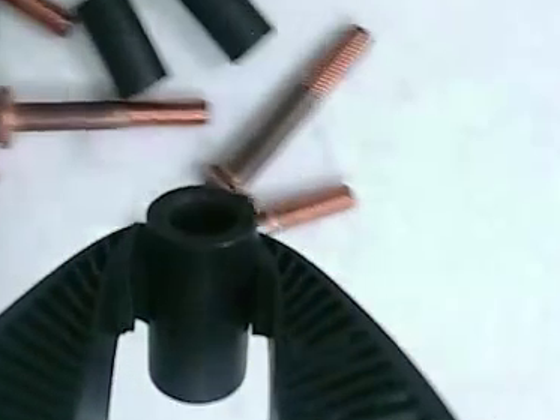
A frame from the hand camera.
(1) Taking depth into account, what's the distance between the spot at pixel <272, 245> and the spot at pixel <60, 36> in centimeters? Digits only.
Solution: 12.4
(2) need distance the spot at pixel <446, 348> to the spot at pixel <242, 252>
Use centimeters. Digits only.
Solution: 15.0
(3) I need to know if the spot at pixel <234, 123> is closer than 40 cm to the camera. Reply YES or NO.
Solution: YES
(4) distance the spot at pixel <269, 36> and the spot at pixel <234, 123>
Use centimeters. Digits only.
Solution: 3.1
